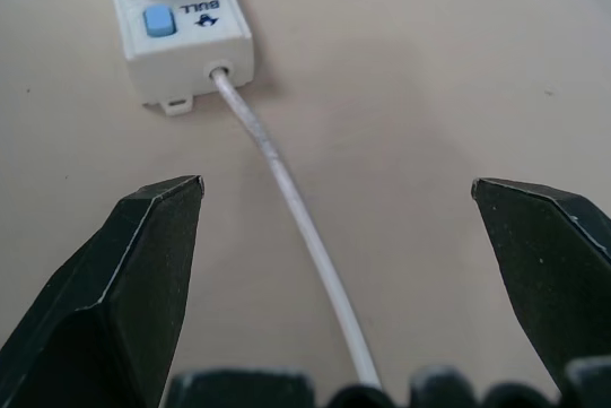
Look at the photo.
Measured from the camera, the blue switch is 20 cm away.
